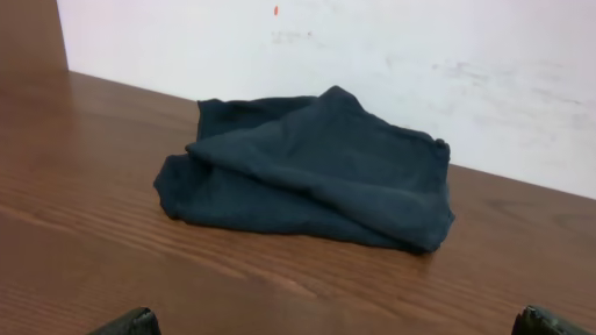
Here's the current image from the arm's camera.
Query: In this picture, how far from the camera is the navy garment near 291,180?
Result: 14.6in.
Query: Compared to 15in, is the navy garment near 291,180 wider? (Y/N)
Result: N
